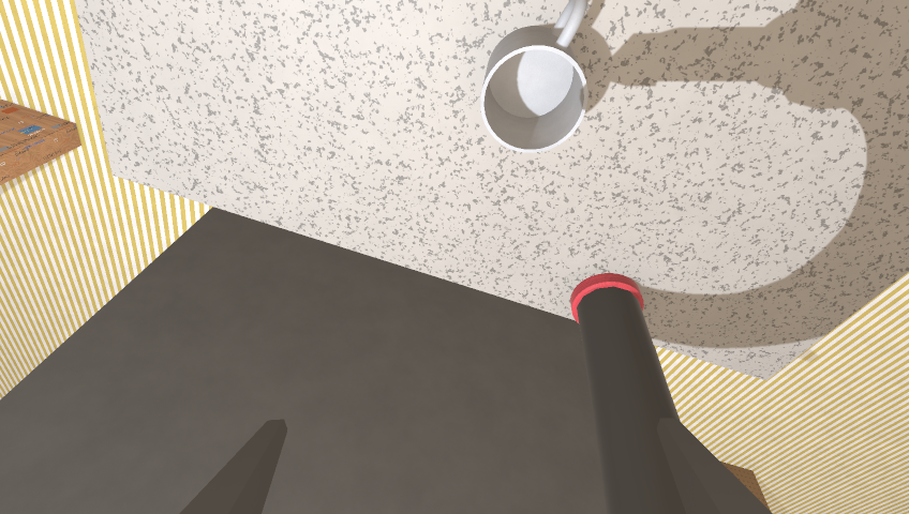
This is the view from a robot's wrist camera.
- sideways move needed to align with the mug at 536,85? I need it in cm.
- 6.8 centimeters right, approximately.
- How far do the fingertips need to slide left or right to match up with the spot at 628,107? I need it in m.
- From here, 0.160 meters right.
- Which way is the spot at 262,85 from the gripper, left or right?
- left
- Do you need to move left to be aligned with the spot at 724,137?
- no
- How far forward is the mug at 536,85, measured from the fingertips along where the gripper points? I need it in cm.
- Still 36.3 centimeters.
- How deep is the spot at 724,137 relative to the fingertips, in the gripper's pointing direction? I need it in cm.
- Around 35.4 centimeters to go.
